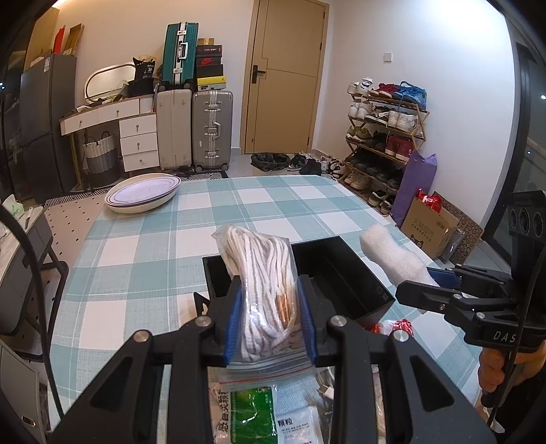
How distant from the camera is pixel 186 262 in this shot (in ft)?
0.985

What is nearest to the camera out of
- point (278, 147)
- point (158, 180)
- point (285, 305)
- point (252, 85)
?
point (285, 305)

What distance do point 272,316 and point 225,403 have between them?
12.2cm

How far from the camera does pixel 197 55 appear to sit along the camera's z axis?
127.3 cm

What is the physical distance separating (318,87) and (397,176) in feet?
5.093

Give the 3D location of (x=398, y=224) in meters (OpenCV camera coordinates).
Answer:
(0.874, -0.017, 1.261)

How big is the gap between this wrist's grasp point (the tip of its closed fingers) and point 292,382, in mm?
134

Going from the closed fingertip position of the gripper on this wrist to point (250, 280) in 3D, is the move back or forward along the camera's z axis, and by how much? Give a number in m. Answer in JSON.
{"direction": "back", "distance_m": 0.018}

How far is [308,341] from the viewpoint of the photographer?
0.076 metres

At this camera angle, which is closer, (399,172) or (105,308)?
(105,308)

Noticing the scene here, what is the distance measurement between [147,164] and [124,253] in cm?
163.7

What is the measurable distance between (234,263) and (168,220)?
323 mm

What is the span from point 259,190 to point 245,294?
0.449m

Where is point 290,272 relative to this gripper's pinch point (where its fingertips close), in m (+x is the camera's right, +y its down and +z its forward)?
(0.012, -0.006, 0.000)

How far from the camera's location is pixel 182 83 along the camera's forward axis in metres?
1.312

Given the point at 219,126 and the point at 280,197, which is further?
the point at 219,126

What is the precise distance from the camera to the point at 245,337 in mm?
93

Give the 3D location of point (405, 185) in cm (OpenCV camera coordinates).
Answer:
(89.2, -27.6, 117.9)

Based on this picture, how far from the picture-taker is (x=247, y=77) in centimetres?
180.4

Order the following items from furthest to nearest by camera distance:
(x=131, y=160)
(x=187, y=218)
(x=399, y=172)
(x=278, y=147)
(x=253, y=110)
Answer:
(x=278, y=147) > (x=253, y=110) > (x=131, y=160) > (x=399, y=172) > (x=187, y=218)

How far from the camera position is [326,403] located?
151mm

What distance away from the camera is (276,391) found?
0.162 metres

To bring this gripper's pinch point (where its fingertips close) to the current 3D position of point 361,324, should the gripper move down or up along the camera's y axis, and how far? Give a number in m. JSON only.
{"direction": "down", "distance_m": 0.062}

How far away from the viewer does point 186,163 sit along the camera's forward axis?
1.702 meters

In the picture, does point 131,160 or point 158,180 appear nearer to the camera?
point 158,180

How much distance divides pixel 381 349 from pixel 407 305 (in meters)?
0.086

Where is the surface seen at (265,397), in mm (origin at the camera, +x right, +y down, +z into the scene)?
(-6, 159, 148)
